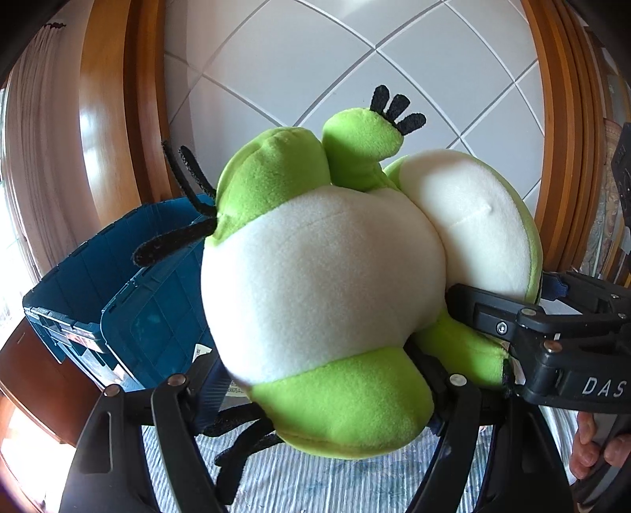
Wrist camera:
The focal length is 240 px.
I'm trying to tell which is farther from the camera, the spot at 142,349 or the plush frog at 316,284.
the spot at 142,349

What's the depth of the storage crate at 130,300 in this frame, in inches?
~8.2 in

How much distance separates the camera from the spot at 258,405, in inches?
~3.0 in

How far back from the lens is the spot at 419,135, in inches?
~26.5 in

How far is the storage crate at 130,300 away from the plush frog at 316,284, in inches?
~9.7 in

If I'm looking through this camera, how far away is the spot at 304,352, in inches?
~2.8 in

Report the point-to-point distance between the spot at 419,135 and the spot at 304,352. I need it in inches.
~33.0 in

